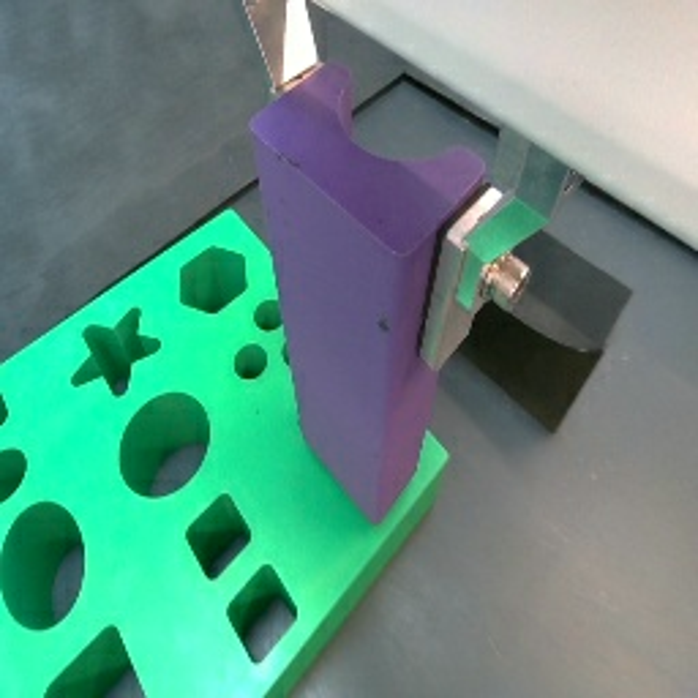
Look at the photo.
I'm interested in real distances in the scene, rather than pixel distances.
The straight-line distance between pixel (88, 233) and pixel (271, 58) is 12 in.
From where the picture was taken, pixel (205, 418) is about 11 in away.
Pixel (88, 233) lies at roughly 14 in from the camera.
